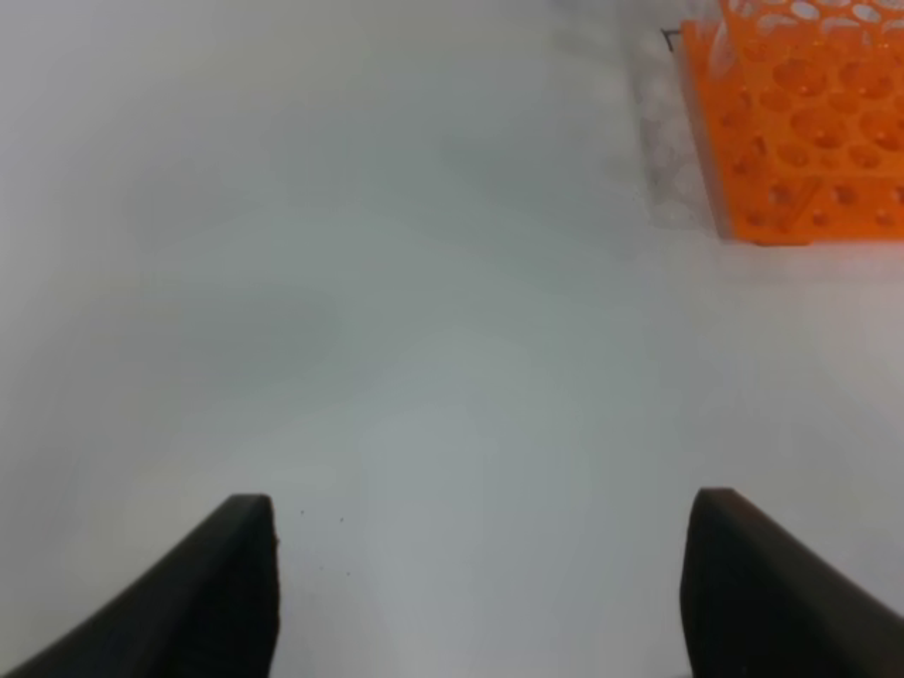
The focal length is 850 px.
For the next grasp on the rack seen at (805, 127), shift left or shift right? Reply in plain English. -> From what I can see, right.
How far to go forward till I'm level with the rack seen at (805, 127)? Reply in plain English. -> Still 32.4 centimetres.
